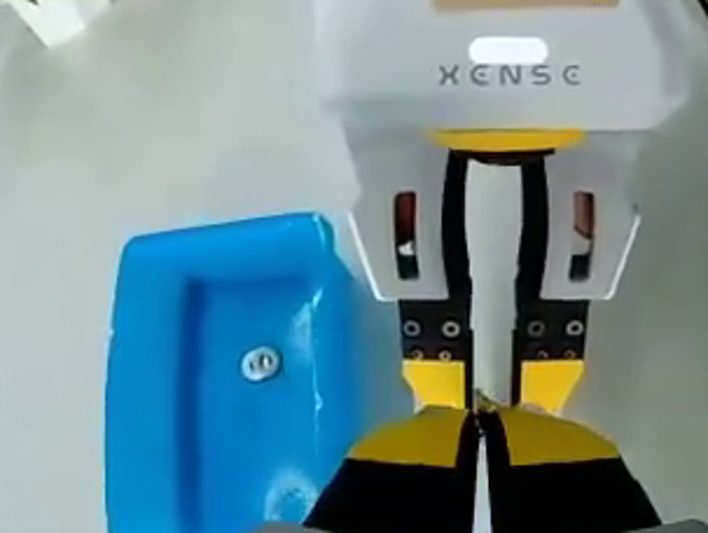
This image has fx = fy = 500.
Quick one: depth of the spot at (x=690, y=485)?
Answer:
17.3 centimeters
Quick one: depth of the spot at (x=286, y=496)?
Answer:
22.7 centimeters
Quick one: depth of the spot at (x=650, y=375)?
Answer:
19.8 centimeters
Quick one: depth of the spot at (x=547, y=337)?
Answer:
14.6 centimeters
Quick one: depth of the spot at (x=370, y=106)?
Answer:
6.9 centimeters
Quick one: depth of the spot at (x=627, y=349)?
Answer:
20.6 centimeters
